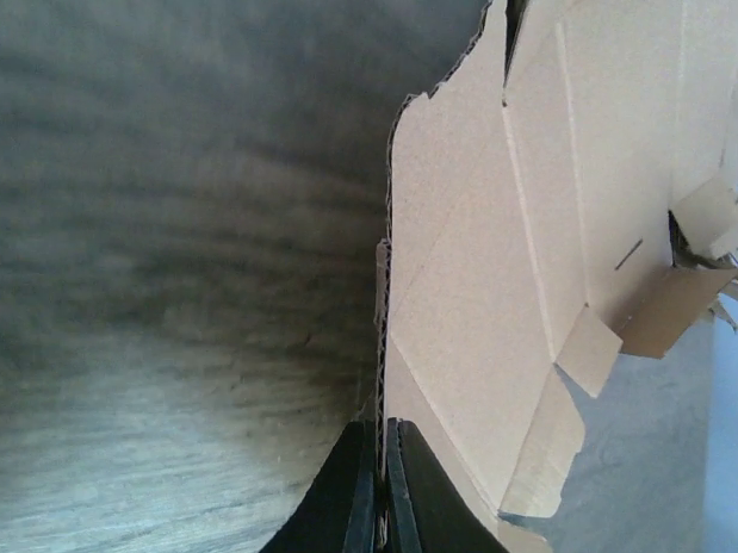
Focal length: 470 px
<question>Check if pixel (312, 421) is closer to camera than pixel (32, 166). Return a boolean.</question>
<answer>False</answer>
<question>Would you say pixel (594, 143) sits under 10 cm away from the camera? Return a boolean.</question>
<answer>False</answer>
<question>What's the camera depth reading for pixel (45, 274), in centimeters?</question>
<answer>About 10.2 cm.</answer>
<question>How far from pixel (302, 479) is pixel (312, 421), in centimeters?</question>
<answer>About 1.9 cm.</answer>
